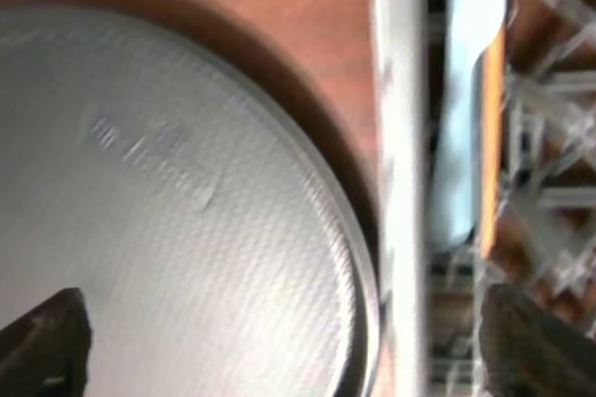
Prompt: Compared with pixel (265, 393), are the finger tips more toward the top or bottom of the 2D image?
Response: Top

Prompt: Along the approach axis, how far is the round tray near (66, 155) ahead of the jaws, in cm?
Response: Around 20.0cm

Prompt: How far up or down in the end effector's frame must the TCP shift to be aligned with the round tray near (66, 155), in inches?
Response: Down: 2.4in

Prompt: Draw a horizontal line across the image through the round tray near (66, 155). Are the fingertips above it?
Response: No

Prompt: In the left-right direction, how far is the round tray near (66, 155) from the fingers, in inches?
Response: Left: 5.2in

